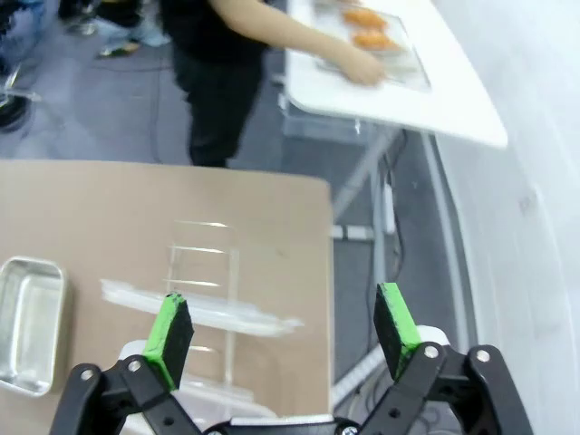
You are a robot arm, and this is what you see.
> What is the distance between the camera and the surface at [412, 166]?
78.1 inches.
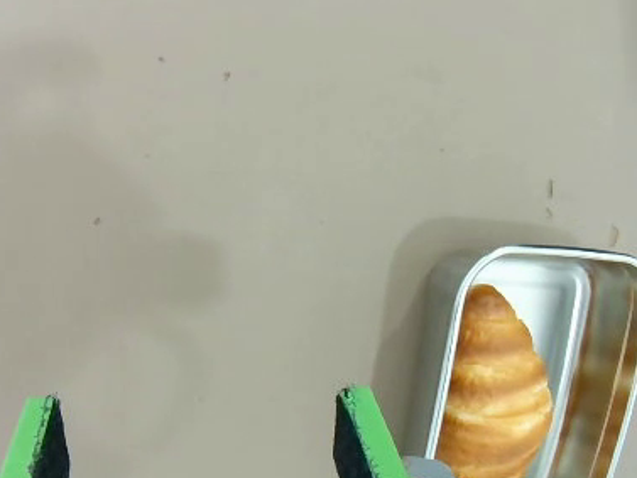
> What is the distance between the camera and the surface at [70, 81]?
11.0 inches.
